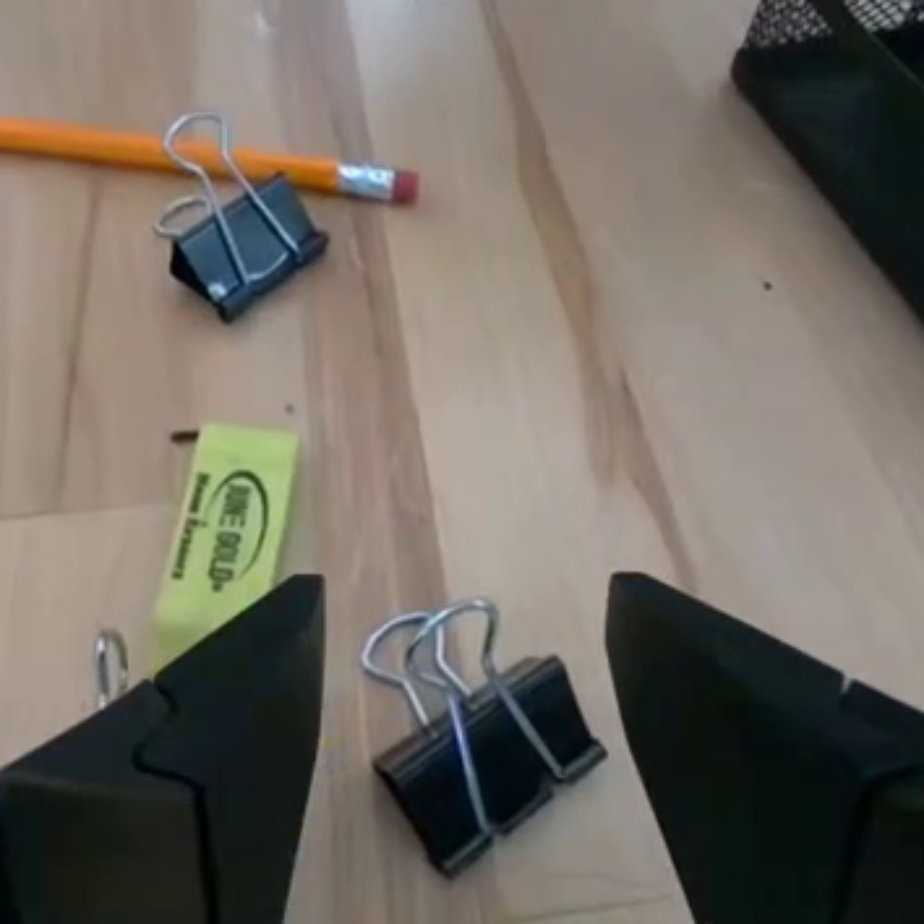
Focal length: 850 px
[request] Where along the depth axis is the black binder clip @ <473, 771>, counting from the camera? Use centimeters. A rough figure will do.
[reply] 13 cm
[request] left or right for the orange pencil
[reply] left
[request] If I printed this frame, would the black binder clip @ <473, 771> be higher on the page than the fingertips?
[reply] nope
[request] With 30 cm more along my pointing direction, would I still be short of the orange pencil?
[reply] nope
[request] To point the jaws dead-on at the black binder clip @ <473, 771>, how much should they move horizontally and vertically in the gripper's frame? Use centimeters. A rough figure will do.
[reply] right: 0 cm / down: 4 cm
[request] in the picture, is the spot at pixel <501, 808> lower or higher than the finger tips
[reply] lower
